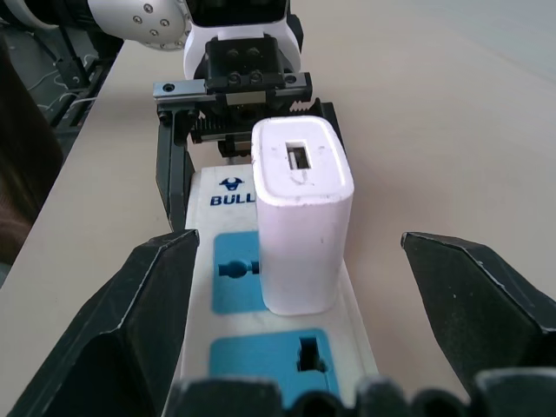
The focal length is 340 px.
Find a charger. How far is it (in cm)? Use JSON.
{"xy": [303, 218], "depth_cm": 8.7}
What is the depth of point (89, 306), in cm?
6.2
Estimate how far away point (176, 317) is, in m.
0.080
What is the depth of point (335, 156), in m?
0.097
